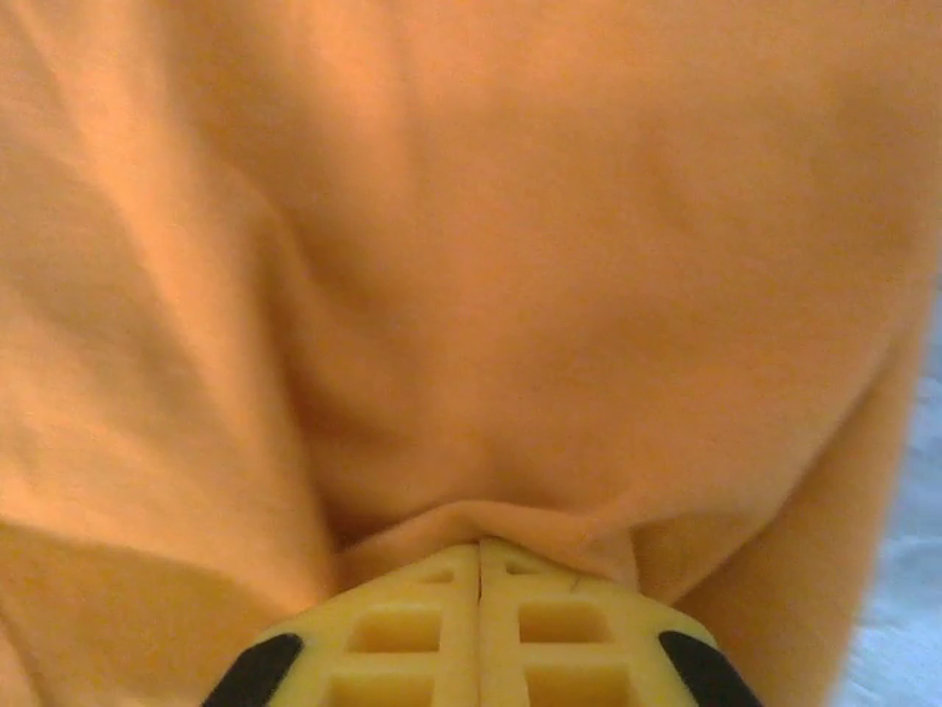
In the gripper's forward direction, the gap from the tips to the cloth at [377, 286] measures 2.6 cm.
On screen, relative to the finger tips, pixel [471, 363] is higher.
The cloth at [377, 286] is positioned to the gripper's left.
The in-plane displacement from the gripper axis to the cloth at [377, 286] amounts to 1.8 cm left and 4.0 cm up.
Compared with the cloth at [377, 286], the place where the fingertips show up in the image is lower.
